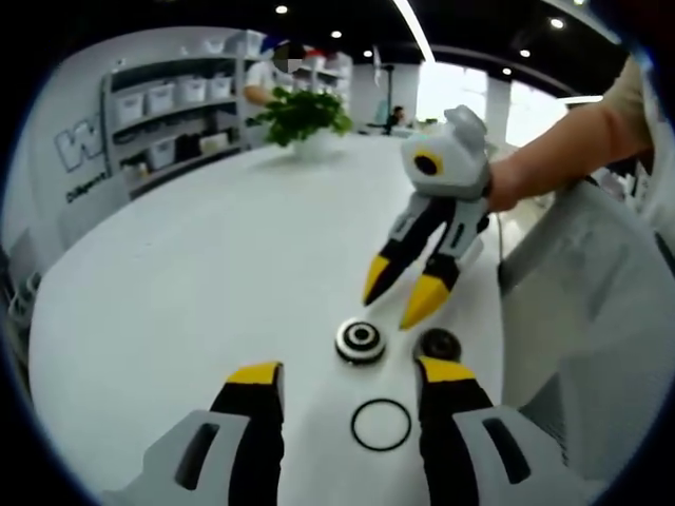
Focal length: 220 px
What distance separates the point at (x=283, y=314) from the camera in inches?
8.6
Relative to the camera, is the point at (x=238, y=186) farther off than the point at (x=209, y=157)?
no
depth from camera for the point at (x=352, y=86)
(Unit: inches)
156.3
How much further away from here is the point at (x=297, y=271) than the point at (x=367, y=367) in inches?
3.9
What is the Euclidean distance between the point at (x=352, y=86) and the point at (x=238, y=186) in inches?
197.8
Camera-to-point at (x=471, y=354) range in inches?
6.9
